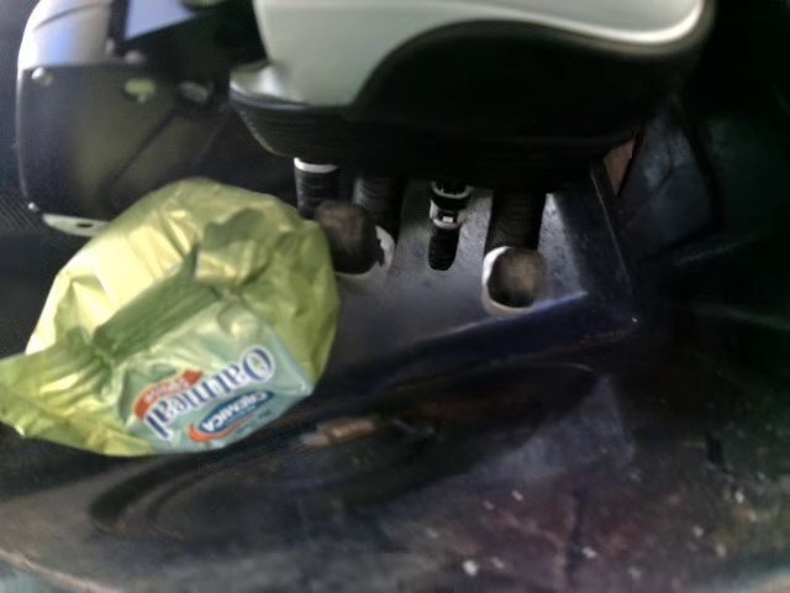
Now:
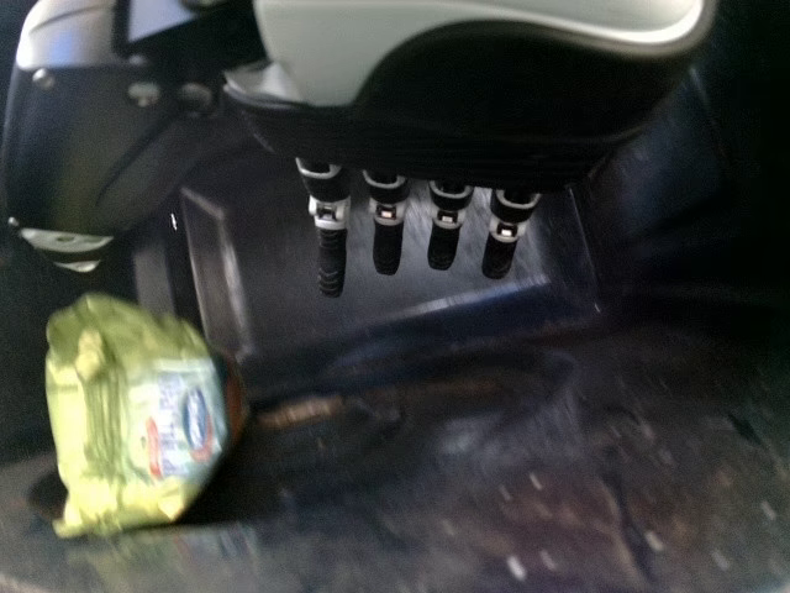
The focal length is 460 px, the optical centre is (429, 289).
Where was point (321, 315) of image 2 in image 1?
[367, 334]
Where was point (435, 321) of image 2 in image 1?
[476, 338]
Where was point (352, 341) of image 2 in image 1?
[396, 359]
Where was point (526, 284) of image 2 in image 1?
[564, 299]
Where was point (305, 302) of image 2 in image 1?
[351, 322]
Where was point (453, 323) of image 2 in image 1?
[493, 339]
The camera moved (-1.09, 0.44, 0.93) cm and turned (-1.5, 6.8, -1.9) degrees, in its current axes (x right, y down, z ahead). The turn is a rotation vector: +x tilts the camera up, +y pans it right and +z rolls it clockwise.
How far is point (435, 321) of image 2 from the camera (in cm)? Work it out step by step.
Same point in image 1: (476, 338)
Lens distortion: small
Without the rotation = (476, 338) rotated by (1.5, -6.8, 1.9) degrees = (420, 326)
Parallax in x = 420 - 435 = -15 px
Pixels from centre = 420 - 429 = -9 px
Depth = (focal length * move right - pixels from centre * move ahead) / parallax = (460 * (-1.09) - (-9) * 0.93) / (-15) = (-501.4 - (-8.37)) / (-15) = -493.03 / (-15) = 32.9 cm
